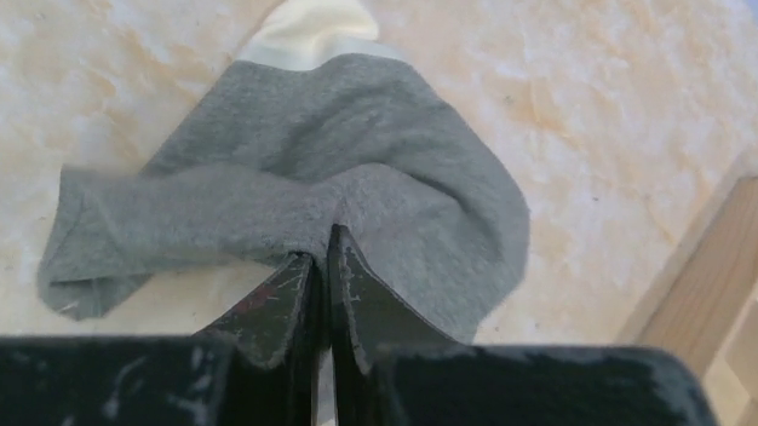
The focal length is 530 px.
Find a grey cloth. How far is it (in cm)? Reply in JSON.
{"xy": [304, 150], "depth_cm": 24.2}
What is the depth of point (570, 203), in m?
0.321
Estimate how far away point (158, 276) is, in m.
0.224
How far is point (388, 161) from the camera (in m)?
0.240
